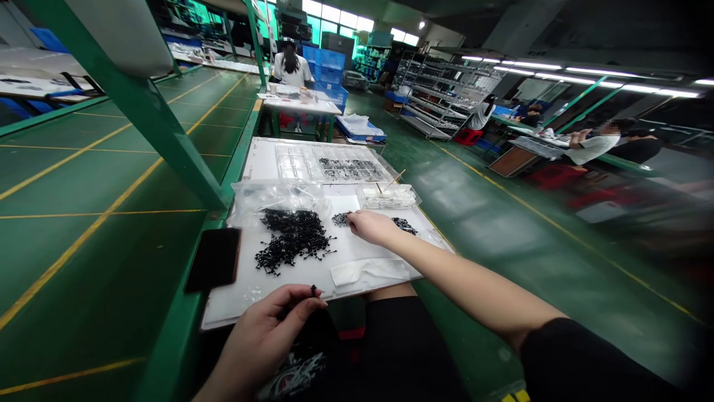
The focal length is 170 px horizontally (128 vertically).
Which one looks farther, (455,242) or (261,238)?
(455,242)

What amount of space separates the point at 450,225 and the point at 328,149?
5.451 ft

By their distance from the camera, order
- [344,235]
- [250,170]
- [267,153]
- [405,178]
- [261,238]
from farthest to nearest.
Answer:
[405,178], [267,153], [250,170], [344,235], [261,238]

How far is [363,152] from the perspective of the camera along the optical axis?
3.190 feet

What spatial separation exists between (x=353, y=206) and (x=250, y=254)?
1.103 feet

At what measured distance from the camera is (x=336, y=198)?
607 millimetres

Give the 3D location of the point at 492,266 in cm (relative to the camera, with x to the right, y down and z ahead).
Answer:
(126.3, 79.3, 157.1)

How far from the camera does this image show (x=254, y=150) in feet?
2.466

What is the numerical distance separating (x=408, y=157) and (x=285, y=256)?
288.7cm

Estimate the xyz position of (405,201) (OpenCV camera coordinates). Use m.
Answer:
(0.180, 0.005, 0.605)

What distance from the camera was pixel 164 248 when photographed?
0.462 m

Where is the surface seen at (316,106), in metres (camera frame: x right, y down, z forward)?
(-0.317, -1.054, 1.457)

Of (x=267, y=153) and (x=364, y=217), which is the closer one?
(x=364, y=217)

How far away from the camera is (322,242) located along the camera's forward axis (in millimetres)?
447

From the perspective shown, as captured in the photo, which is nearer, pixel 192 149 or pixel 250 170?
pixel 192 149

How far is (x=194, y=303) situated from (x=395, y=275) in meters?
0.402

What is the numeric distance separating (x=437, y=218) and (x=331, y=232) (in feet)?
5.488

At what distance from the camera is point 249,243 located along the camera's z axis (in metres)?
0.407

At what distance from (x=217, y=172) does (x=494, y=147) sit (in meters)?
5.223

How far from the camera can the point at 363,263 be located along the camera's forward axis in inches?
16.83

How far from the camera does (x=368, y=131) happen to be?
1.600 m

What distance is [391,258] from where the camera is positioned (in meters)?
0.451

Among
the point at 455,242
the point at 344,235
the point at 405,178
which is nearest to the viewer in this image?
the point at 344,235
